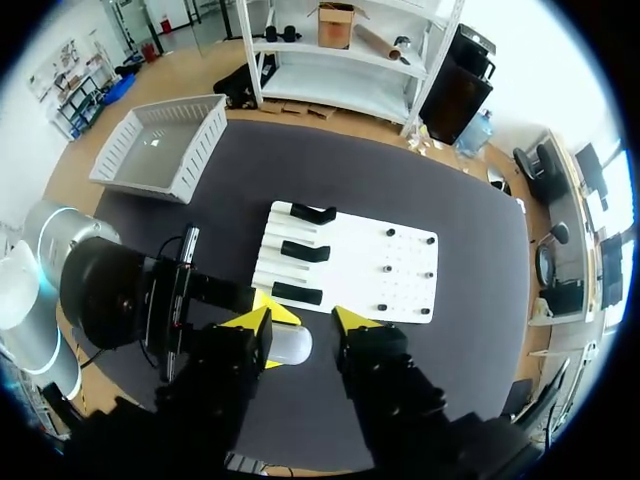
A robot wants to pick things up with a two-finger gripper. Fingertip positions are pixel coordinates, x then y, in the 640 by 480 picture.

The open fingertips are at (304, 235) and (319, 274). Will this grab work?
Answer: Yes

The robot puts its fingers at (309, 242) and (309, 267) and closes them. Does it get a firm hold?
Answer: Yes

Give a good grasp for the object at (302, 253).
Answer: [[302, 268], [307, 240]]

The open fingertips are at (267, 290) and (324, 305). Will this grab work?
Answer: Yes

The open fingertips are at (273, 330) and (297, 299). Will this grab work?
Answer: No

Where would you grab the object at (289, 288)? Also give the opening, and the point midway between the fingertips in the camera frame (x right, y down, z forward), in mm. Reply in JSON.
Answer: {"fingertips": [[294, 308], [300, 279]], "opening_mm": 42, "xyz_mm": [-14, 87, 293]}

